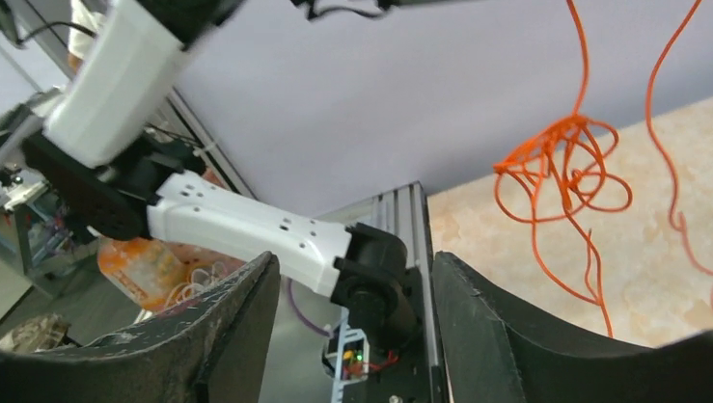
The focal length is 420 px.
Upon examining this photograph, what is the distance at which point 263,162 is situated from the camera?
73.7 centimetres

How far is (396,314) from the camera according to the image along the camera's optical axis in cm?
43.8

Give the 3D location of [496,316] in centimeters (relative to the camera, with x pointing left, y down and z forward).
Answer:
(-2.9, 2.4, 8.5)

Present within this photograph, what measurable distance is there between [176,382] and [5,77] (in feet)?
12.317

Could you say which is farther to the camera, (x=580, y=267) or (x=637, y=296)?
(x=580, y=267)

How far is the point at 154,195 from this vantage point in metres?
0.407

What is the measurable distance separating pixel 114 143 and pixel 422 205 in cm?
45.8

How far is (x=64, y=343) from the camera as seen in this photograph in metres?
1.279

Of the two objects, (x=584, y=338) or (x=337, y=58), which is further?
(x=337, y=58)

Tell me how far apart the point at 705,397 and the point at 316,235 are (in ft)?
1.285

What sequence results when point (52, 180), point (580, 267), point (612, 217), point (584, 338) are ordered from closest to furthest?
1. point (584, 338)
2. point (52, 180)
3. point (580, 267)
4. point (612, 217)

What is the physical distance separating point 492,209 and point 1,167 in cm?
60.7

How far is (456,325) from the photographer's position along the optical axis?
0.360 ft

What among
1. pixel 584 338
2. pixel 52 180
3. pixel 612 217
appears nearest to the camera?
pixel 584 338

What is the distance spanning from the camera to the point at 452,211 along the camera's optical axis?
0.640 m

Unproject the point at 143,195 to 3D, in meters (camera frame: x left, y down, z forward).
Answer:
(0.202, -0.006, 0.400)

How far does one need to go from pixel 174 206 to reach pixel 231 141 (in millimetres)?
332

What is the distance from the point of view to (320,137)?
702 millimetres

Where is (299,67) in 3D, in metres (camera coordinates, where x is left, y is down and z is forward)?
(0.086, -0.204, 0.634)

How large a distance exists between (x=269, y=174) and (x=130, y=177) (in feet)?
1.155

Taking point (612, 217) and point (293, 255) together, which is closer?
point (293, 255)

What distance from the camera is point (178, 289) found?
0.759 m

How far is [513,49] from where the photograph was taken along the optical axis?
0.595m
